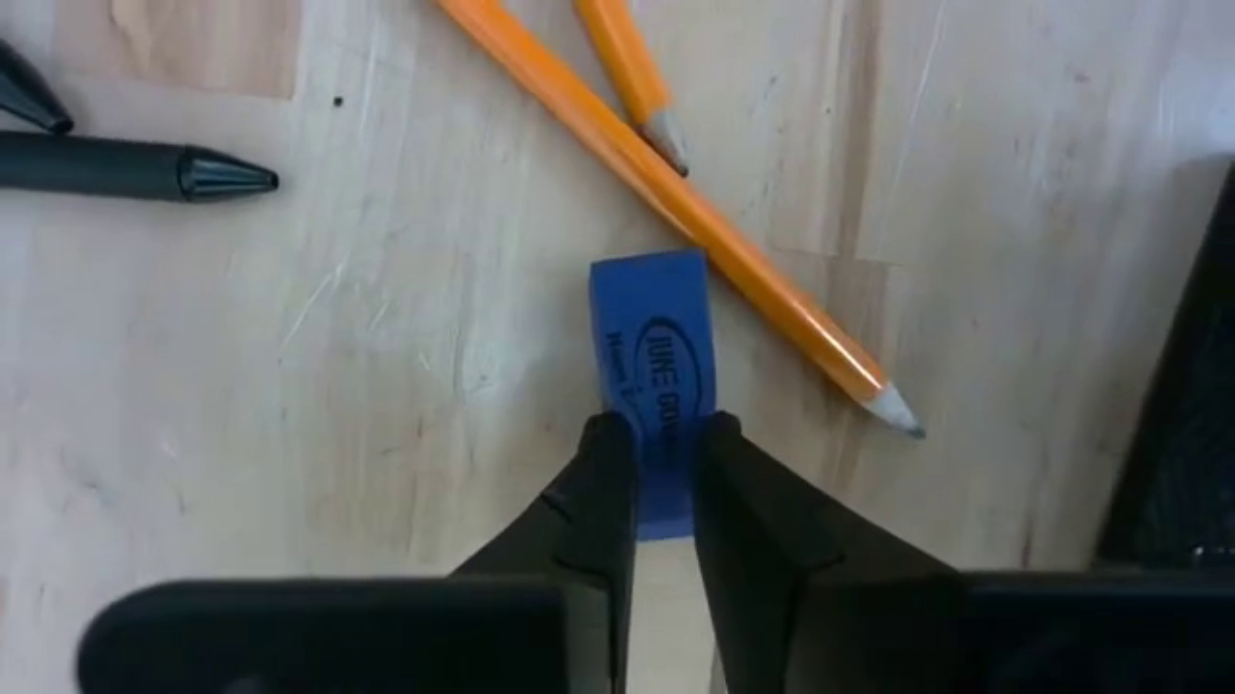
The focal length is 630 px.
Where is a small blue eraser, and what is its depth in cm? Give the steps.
Location: (649, 357)
Edges: (646, 254), (668, 539)
Size in the image = sqrt((668 - 646)^2 + (539 - 254)^2) = 286 px
Actual size ≈ 4.9 cm
Depth = focal length * actual size / size in the image = 630 * 4.9 / 286 = 10.8 cm
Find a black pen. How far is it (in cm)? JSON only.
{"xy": [134, 170], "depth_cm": 10.5}
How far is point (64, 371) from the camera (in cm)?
12.0
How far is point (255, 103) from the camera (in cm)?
11.7
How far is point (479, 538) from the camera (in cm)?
12.3
